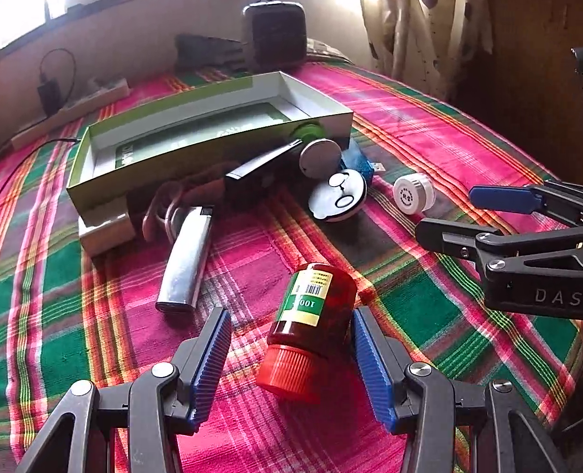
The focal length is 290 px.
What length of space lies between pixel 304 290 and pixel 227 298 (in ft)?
0.168

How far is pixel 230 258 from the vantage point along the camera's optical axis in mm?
167

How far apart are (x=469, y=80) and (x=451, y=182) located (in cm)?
89.3

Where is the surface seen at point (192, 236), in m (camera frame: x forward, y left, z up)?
(0.166, 0.059, 0.000)

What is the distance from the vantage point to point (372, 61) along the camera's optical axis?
1.936 ft

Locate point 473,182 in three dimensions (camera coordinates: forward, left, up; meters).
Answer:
(0.226, -0.168, 0.050)

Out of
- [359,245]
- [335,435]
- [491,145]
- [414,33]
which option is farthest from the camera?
[414,33]

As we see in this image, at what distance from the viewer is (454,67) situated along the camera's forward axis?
703mm

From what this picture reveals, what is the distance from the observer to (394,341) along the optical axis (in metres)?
0.089

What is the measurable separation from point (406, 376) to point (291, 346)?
0.045 m

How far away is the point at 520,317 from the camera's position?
0.427 ft

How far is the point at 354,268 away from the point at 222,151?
12.5 cm

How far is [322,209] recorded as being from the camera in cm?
18.0

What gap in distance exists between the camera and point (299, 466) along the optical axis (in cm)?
9.0

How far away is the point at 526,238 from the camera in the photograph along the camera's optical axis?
0.095 meters

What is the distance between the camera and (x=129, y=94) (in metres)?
0.427

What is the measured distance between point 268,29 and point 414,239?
16.97 inches

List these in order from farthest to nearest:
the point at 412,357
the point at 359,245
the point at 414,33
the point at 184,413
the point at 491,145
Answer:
the point at 414,33 > the point at 491,145 > the point at 359,245 > the point at 412,357 > the point at 184,413

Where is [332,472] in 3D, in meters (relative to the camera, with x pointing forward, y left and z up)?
(0.088, -0.017, -0.096)

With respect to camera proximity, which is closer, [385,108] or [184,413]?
[184,413]

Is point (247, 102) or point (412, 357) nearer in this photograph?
point (412, 357)

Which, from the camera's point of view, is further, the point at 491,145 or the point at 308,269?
the point at 491,145

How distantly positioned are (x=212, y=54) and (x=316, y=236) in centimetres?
53.8
